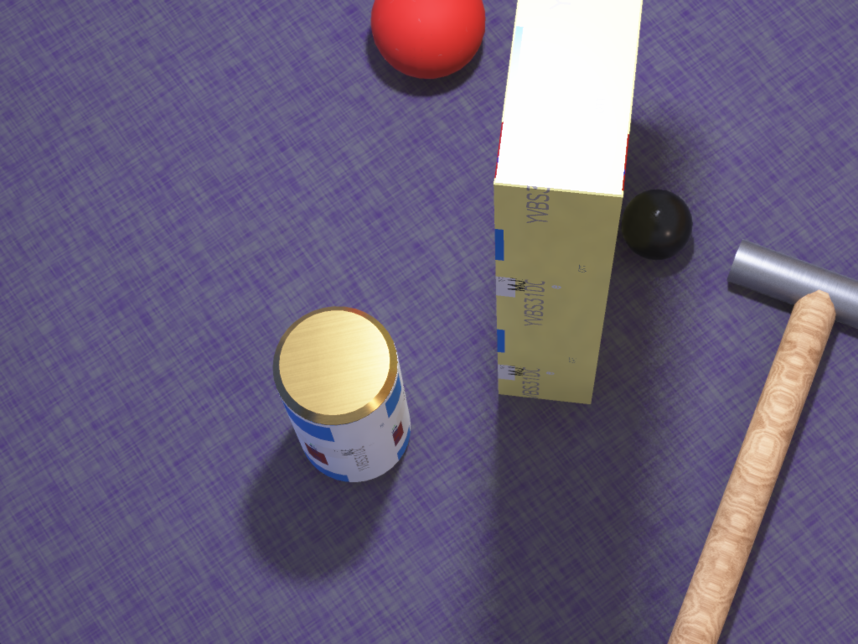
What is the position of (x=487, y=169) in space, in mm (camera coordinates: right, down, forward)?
(37, -96, 993)

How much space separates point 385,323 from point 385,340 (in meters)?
0.135

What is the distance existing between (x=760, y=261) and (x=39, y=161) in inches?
18.05

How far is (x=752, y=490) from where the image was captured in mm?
885

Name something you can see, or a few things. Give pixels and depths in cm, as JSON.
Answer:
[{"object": "box", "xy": [560, 190], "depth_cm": 67.0}]

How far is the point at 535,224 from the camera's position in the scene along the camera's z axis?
705 mm

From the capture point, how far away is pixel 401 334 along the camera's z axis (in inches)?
37.63

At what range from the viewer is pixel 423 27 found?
37.84 inches

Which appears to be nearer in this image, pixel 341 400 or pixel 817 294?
pixel 341 400

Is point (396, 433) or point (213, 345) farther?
point (213, 345)

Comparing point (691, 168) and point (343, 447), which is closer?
point (343, 447)

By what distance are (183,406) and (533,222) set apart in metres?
0.325

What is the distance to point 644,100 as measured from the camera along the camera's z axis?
1.005 metres

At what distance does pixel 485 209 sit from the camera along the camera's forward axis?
98.3 centimetres

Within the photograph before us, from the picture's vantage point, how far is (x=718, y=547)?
87.6 centimetres

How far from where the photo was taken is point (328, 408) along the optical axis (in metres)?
0.813

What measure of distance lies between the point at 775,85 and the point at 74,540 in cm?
51.8

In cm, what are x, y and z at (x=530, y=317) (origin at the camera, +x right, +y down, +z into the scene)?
(5.3, -0.2, 81.3)
